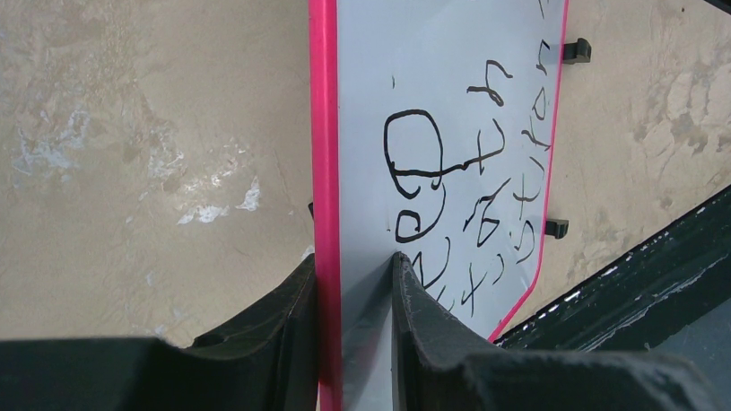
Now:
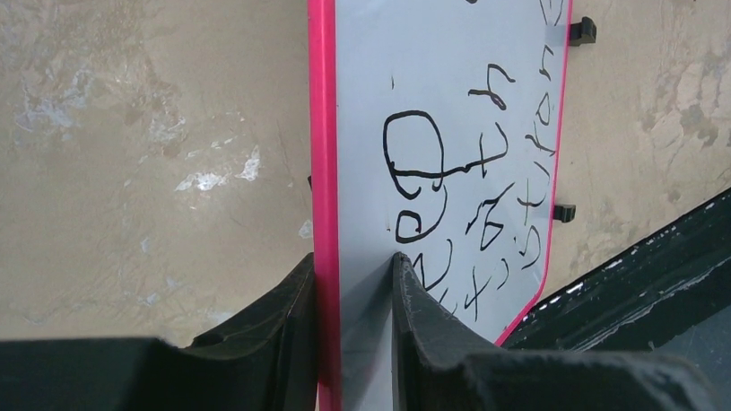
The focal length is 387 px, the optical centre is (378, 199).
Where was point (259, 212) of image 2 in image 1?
[262, 240]
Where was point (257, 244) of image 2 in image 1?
[261, 272]
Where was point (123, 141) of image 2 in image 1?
[122, 179]
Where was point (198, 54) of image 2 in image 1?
[193, 89]
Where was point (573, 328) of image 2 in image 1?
[572, 334]
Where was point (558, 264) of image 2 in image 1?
[555, 273]
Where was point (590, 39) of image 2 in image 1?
[585, 59]
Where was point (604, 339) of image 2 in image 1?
[602, 343]
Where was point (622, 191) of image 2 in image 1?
[616, 201]
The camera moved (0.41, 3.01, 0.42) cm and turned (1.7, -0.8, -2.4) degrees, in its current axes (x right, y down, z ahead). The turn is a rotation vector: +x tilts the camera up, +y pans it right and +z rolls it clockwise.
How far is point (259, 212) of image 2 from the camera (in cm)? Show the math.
Same point in image 1: (262, 240)
Lens distortion: small
Corrected for the turn = (262, 240) rotated by (-1.7, 0.8, 2.4) degrees = (266, 247)
Parallax in y = 247 - 212 = 35 px
Pixels from centre = 247 - 199 = 48 px
Depth = (focal length * move down - pixels from centre * move ahead) / parallax = (387 * 3.01 - 48 * 0.42) / 35 = (1164.87 - 20.16) / 35 = 1144.71 / 35 = 32.7 cm
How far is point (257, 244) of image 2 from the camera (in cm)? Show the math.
Same point in image 1: (261, 272)
Lens distortion: small
Corrected for the turn = (261, 272) rotated by (-1.7, 0.8, 2.4) degrees = (263, 279)
Parallax in y = 279 - 244 = 35 px
Pixels from centre = 279 - 199 = 80 px
Depth = (focal length * move down - pixels from centre * move ahead) / parallax = (387 * 3.01 - 80 * 0.42) / 35 = (1164.87 - 33.6) / 35 = 1131.27 / 35 = 32.3 cm
